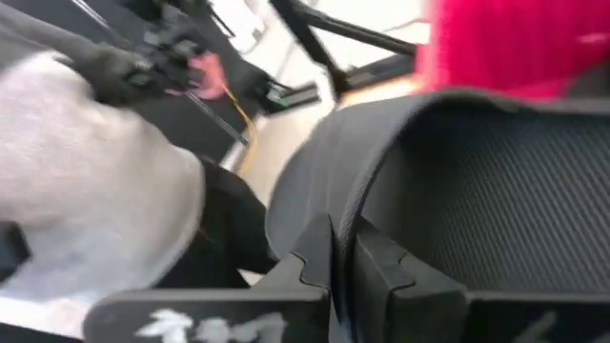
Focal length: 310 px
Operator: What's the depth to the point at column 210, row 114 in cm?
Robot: Approximately 264.9 centimetres.
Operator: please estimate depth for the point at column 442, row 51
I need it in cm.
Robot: The depth is 37.7 centimetres.
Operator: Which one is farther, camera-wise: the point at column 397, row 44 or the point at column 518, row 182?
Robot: The point at column 397, row 44.
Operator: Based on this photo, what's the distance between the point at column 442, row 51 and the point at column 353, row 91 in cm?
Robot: Around 43.3 centimetres, point to point.
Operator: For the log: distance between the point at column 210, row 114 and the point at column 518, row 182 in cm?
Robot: Looks like 272.8 centimetres.
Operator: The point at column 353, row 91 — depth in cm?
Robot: Maybe 80.3 centimetres.
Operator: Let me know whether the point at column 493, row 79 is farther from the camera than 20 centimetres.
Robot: Yes.
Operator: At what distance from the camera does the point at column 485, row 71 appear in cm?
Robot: Roughly 47.5 centimetres.
